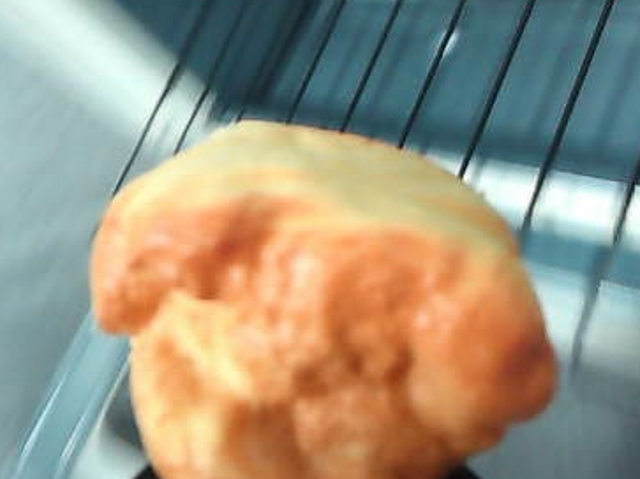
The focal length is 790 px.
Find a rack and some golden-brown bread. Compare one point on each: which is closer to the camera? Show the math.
Rack: pixel (394, 2), depth ≈ 34.3 cm
Golden-brown bread: pixel (327, 305), depth ≈ 7.4 cm
Compare the depths: 7.4 < 34.3
Closer to the camera: golden-brown bread
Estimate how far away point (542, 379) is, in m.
0.079
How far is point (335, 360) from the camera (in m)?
0.075
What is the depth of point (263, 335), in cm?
7.5
